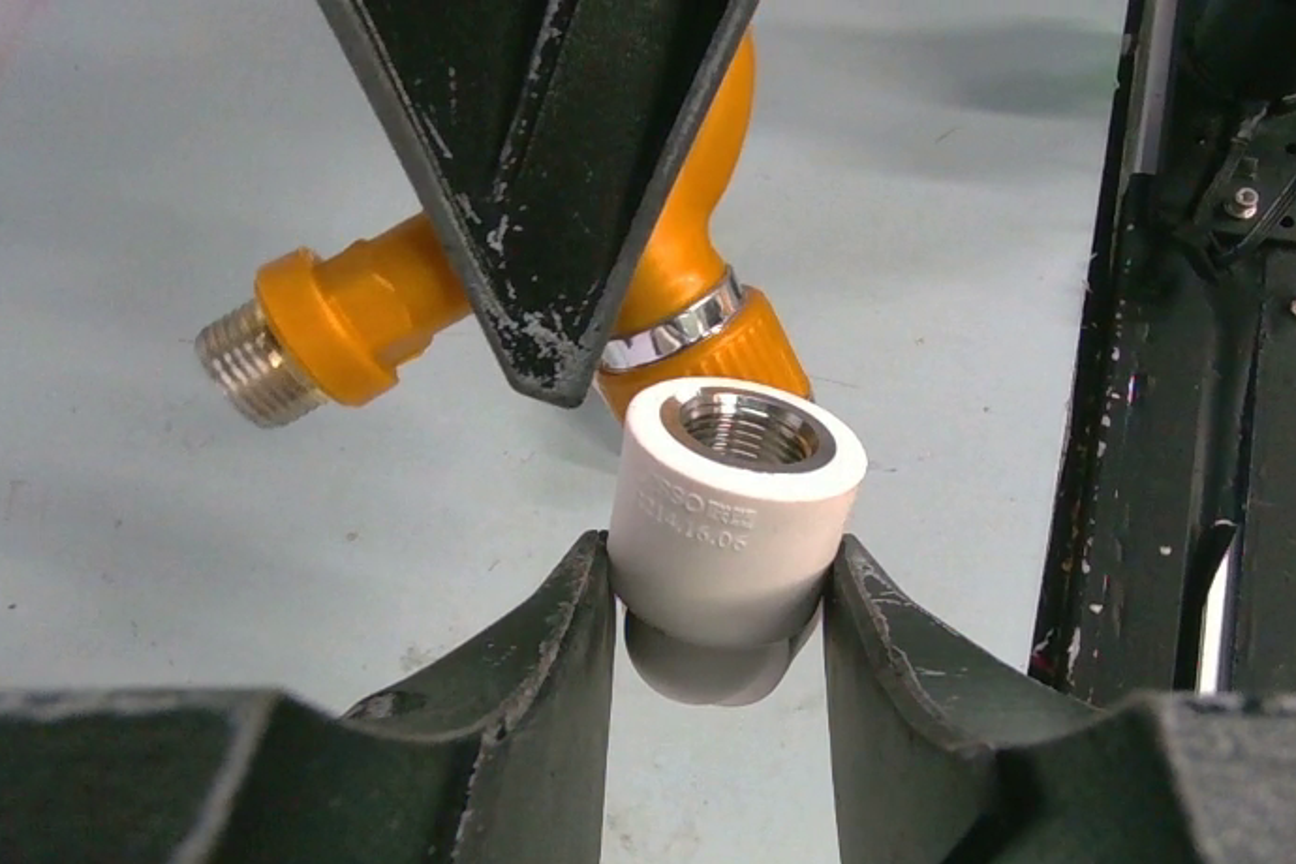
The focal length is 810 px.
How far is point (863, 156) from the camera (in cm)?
42.1
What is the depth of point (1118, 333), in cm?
37.0
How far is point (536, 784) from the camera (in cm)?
7.6
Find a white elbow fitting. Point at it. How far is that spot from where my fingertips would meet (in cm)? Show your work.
Where the fingertips would meet: at (726, 548), depth ≈ 14.9 cm
White elbow fitting: at (742, 468), depth ≈ 11.2 cm
Ahead = object depth - fingertip depth = 11.2 - 14.9 = -3.7 cm
Right of the fingertips ≈ 0.3 cm
Down from the fingertips ≈ -1.5 cm
Straight-line distance = sqrt(ahead^2 + right^2 + down^2) = sqrt((-3.7)^2 + 0.3^2 + (-1.5)^2) = 4.0 cm
